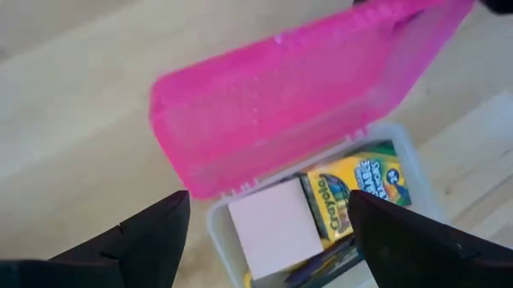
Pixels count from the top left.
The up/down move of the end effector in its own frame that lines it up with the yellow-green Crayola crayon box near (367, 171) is 2.2 in down.
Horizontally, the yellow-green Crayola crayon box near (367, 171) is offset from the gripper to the right.
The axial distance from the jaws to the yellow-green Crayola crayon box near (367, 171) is 6.6 in.
